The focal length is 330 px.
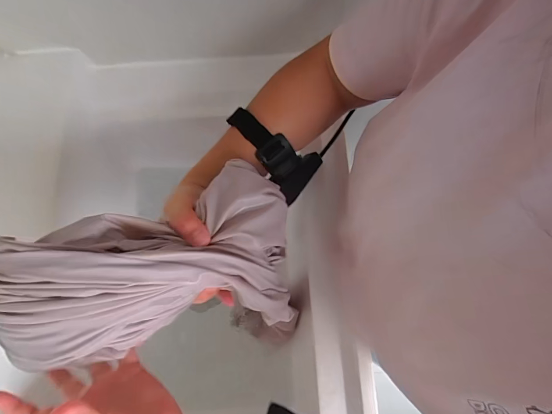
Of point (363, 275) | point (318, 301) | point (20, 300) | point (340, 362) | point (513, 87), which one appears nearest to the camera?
point (513, 87)

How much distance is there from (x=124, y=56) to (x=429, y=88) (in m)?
0.418

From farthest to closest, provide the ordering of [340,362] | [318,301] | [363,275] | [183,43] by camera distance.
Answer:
[183,43] > [318,301] > [340,362] > [363,275]

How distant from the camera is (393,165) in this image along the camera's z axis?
24.7 cm

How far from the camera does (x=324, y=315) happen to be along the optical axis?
1.295 ft

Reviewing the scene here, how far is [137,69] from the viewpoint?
0.472 m

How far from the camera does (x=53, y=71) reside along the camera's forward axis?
0.456m

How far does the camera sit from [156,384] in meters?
0.307

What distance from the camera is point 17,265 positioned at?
0.212m

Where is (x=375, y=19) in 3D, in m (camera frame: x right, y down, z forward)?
(0.081, -0.153, 0.277)

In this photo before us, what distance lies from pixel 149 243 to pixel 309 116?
0.202 m

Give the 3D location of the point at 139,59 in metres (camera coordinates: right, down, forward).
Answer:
(-0.195, -0.209, 0.469)

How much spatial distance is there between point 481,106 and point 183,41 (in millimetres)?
387

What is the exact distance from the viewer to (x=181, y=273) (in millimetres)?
245

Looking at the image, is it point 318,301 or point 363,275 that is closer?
point 363,275

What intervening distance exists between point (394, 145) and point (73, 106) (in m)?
0.474

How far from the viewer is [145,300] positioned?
23.8cm

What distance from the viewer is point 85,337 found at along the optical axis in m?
0.226

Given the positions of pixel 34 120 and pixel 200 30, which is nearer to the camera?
pixel 200 30

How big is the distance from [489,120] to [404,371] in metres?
0.183

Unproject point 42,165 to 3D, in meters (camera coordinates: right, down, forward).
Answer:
(-0.360, -0.063, 0.502)

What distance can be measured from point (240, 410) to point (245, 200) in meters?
0.341

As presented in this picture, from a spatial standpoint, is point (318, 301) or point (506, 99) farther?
point (318, 301)
